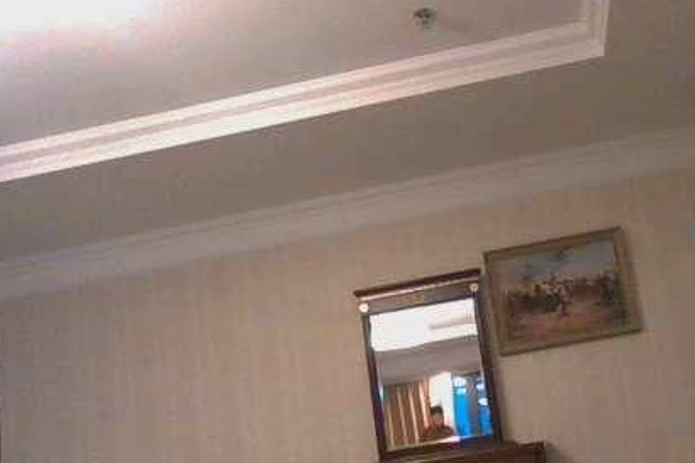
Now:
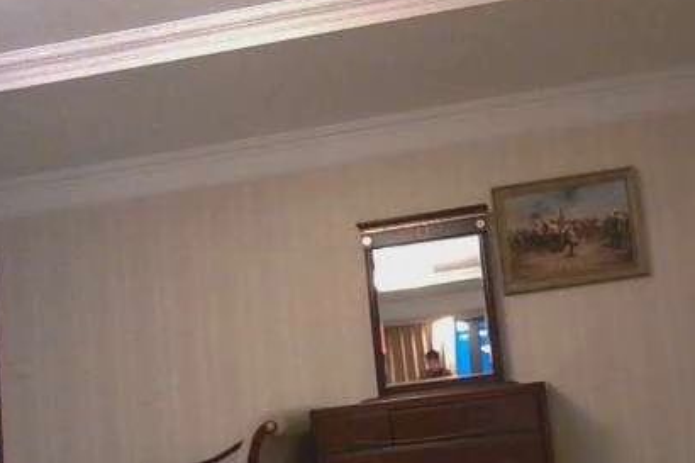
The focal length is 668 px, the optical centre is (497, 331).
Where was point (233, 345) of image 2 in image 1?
[233, 414]
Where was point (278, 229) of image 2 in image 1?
[277, 299]
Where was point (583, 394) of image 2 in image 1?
[582, 451]
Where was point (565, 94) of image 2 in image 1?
[551, 160]
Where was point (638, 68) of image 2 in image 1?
[619, 134]
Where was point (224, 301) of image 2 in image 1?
[224, 371]
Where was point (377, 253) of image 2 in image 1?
[374, 319]
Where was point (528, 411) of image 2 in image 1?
out of view
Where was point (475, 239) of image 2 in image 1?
[469, 302]
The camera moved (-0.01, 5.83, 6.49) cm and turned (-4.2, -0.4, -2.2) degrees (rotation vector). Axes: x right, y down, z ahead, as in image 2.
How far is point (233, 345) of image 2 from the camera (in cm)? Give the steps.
Same point in image 1: (233, 414)
Lens distortion: small
Without the rotation = (233, 414) rotated by (4.2, 0.4, 2.2) degrees = (238, 354)
Parallax in y = 354 - 345 = 9 px, too small to triangulate
Depth by eye ≈ 358.1 cm
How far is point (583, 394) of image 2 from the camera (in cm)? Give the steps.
Same point in image 1: (582, 451)
Lens distortion: small
Without the rotation = (582, 451) rotated by (4.2, 0.4, 2.2) degrees = (582, 404)
Parallax in y = 404 - 394 = 10 px
Pixels from centre = 404 - 331 = 73 px
Depth = (focal length * move down - pixels from centre * move ahead) / parallax = (668 * 5.83 - 73 * 6.49) / 10 = (3894.44 - 473.77) / 10 = 3420.67 / 10 = 342.1 cm
